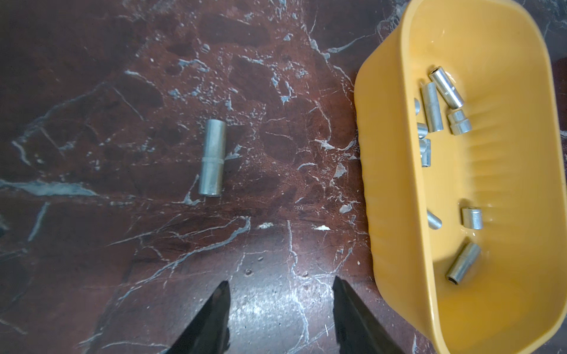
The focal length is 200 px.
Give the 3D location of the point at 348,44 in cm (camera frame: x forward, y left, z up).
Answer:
(18.6, -6.1, 11.5)

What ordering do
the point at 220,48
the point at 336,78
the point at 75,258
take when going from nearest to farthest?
the point at 75,258 < the point at 220,48 < the point at 336,78

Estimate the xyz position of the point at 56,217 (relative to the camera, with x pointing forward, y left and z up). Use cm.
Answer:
(11.7, 13.4, -2.3)

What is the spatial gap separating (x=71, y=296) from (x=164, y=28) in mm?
171

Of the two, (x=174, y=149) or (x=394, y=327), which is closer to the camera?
(x=174, y=149)

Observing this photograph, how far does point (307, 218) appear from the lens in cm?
16.6

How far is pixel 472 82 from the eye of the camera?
0.21 metres

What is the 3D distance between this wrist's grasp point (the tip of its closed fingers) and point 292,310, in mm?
81

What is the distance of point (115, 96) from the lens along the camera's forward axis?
12.9 cm

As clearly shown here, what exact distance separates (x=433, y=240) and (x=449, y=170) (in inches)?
2.88

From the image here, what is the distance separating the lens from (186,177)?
0.458ft

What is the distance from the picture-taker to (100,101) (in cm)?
12.6

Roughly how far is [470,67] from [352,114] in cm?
13.9

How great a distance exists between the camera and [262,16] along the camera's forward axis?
0.529 feet

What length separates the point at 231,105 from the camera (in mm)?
151

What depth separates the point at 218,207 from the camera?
5.71 inches

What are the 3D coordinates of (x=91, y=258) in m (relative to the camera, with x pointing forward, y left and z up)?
(0.122, 0.117, -0.047)

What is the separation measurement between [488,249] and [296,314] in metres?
0.21

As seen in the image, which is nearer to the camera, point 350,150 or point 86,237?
point 86,237

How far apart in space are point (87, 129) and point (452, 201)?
1.060ft

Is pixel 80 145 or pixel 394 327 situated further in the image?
pixel 394 327

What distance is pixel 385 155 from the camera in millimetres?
142

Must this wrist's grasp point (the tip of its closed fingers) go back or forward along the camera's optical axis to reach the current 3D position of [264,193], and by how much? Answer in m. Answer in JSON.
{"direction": "forward", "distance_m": 0.060}

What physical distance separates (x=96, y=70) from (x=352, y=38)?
0.666 feet

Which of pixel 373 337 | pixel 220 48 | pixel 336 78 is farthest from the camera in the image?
pixel 336 78

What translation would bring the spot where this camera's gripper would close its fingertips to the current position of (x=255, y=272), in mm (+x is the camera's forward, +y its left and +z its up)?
(56, 21, -18)

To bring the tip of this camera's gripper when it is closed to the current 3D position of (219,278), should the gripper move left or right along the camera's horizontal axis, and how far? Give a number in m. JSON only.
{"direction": "left", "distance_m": 0.046}
